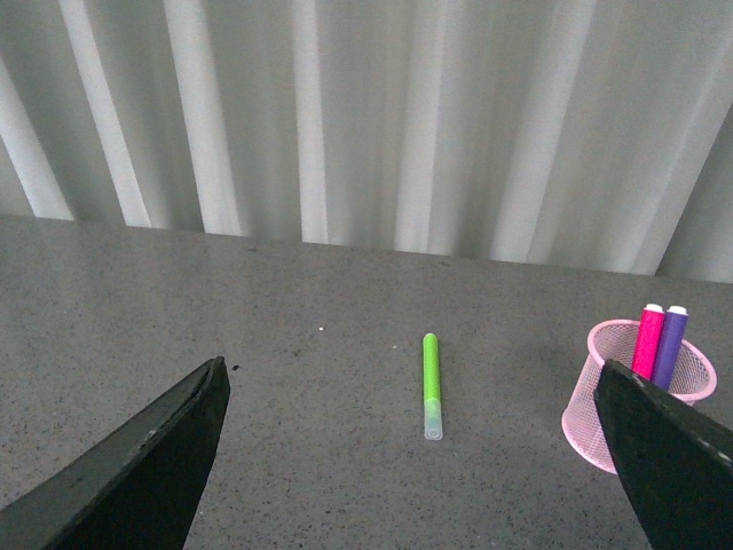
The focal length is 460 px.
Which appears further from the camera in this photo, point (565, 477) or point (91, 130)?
point (91, 130)

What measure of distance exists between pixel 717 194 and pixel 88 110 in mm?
892

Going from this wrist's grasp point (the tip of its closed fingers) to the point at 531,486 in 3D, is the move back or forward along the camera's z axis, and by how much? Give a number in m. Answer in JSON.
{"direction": "forward", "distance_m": 0.259}

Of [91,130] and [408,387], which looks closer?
[408,387]

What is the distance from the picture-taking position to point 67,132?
68.9cm

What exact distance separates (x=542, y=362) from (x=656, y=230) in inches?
11.82

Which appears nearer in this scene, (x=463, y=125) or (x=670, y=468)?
(x=670, y=468)

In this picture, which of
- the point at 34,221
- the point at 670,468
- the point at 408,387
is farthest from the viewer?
the point at 34,221

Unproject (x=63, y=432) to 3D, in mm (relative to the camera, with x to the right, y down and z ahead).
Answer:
(-259, 129, 388)

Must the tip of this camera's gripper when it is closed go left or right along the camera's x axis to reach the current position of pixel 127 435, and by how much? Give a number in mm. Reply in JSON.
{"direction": "left", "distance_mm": 47}

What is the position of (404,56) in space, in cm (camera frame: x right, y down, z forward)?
(4.8, -28.0, 56.7)

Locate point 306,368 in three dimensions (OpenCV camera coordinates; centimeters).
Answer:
(-6.1, 8.9, 46.6)

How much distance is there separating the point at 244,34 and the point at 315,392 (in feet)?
1.508

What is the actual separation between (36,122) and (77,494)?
790 mm

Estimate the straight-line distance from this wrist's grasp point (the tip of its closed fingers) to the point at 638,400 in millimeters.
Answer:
45

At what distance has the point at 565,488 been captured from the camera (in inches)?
14.16

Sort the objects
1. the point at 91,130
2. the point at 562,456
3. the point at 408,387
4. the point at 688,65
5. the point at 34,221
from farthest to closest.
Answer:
the point at 34,221 → the point at 91,130 → the point at 688,65 → the point at 408,387 → the point at 562,456

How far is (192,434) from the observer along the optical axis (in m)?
0.083

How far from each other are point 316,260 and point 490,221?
263 mm

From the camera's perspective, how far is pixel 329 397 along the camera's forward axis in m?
0.433

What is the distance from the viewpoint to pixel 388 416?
416 mm

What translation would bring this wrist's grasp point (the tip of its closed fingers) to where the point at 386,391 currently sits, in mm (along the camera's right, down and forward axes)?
(11, 85, 341)

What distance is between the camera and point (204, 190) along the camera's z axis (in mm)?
683

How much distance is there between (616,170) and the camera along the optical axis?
62.2cm

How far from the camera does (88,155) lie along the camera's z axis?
70.7cm

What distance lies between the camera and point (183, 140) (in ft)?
2.203

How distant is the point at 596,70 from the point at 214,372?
23.76 inches
